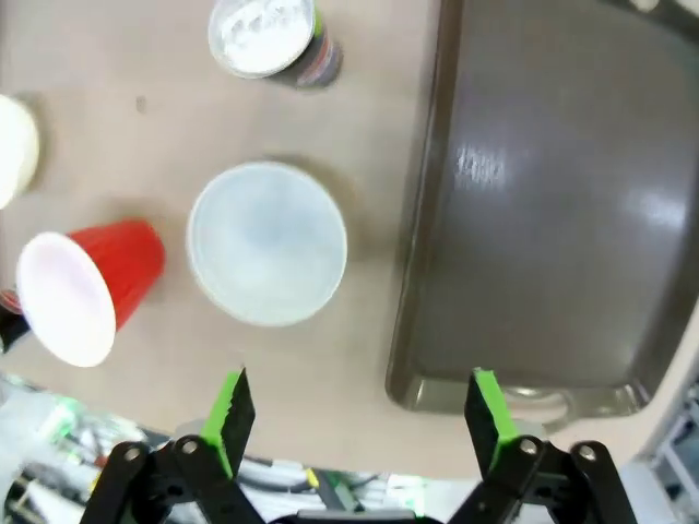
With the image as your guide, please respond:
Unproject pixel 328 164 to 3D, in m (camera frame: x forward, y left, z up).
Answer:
(0.289, 0.020, 0.079)

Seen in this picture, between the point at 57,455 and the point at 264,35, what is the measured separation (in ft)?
2.719

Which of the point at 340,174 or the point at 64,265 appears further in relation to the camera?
the point at 340,174

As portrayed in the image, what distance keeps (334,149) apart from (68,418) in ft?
2.380

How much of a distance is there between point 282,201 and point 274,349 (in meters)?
0.137

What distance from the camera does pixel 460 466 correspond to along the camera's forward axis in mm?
390

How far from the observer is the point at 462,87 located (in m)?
0.256

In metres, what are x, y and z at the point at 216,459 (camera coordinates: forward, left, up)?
(0.086, 0.034, -0.046)

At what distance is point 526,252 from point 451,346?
0.102 meters

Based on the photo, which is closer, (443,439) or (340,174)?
(340,174)

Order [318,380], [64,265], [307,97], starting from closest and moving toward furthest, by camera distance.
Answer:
[64,265] < [307,97] < [318,380]

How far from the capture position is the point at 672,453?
4.695 feet

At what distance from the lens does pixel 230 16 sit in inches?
6.17

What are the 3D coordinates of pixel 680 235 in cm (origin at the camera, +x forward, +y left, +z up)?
(27.6, -30.0, 3.3)

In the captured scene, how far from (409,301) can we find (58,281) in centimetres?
26.1

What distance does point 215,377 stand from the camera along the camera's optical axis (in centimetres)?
36.7

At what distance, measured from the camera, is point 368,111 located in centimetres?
27.3

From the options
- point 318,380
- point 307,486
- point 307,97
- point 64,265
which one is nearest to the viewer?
point 64,265

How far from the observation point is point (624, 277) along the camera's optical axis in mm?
296

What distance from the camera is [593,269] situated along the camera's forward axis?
0.967 ft

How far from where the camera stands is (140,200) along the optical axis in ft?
1.016

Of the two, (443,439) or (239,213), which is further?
(443,439)

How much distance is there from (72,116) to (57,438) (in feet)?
2.041
